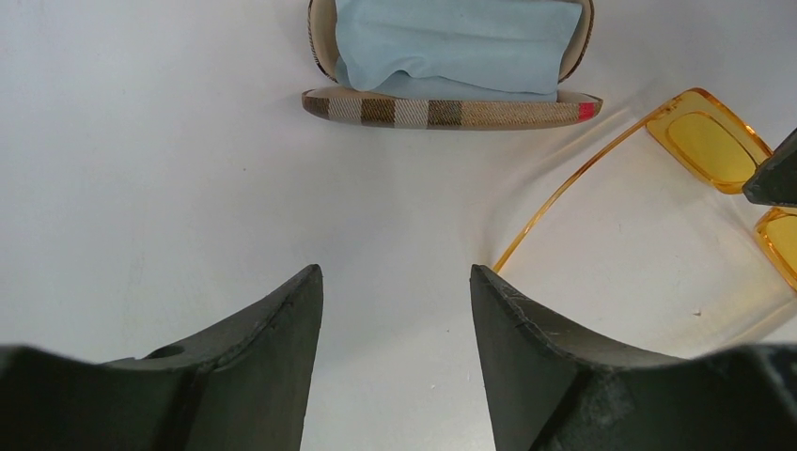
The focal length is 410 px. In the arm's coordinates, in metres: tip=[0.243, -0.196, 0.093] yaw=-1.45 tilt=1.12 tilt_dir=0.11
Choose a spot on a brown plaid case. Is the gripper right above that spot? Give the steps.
Brown plaid case: at (338, 103)
Where the gripper would land: (396, 293)
Error right in the picture ≈ -0.028 m
Error up in the picture ≈ 0.087 m
Picture right, in the arm's axes = (cos(yaw), sin(yaw)) = (cos(-1.45), sin(-1.45)) = (0.121, -0.993)
Picture up, in the arm's axes = (-sin(yaw), cos(yaw)) = (0.993, 0.121)
Move = error right × picture right + error up × picture up = -0.028 × (0.121, -0.993) + 0.087 × (0.993, 0.121) = (0.083, 0.038) m
Goal = tip + move = (0.243, -0.196) + (0.083, 0.038) = (0.326, -0.158) m
Length of the move = √(0.083² + 0.038²) = 0.091 m
Lined up (within 0.02 m)? 0.091 ≥ 0.02, so no
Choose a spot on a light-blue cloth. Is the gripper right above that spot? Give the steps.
Light-blue cloth: at (427, 49)
Where the gripper would land: (396, 293)
Error right in the picture ≈ 0.018 m
Error up in the picture ≈ 0.140 m
Picture right, in the arm's axes = (cos(yaw), sin(yaw)) = (cos(-1.45), sin(-1.45)) = (0.121, -0.993)
Picture up, in the arm's axes = (-sin(yaw), cos(yaw)) = (0.993, 0.121)
Move = error right × picture right + error up × picture up = 0.018 × (0.121, -0.993) + 0.140 × (0.993, 0.121) = (0.141, -0.001) m
Goal = tip + move = (0.243, -0.196) + (0.141, -0.001) = (0.384, -0.197) m
Length of the move = √(0.141² + (-0.001)²) = 0.141 m
Lined up (within 0.02 m)? 0.141 ≥ 0.02, so no
